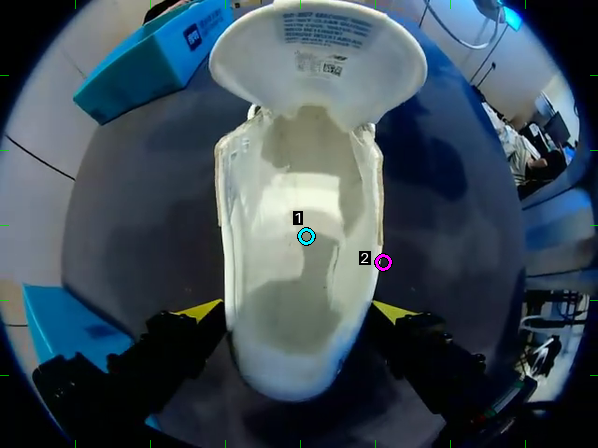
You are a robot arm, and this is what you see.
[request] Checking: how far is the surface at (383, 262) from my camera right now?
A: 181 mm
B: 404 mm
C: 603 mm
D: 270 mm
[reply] A
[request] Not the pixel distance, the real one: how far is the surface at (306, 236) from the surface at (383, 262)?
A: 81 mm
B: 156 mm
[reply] A
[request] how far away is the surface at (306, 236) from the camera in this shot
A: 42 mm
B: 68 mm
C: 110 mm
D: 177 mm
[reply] D
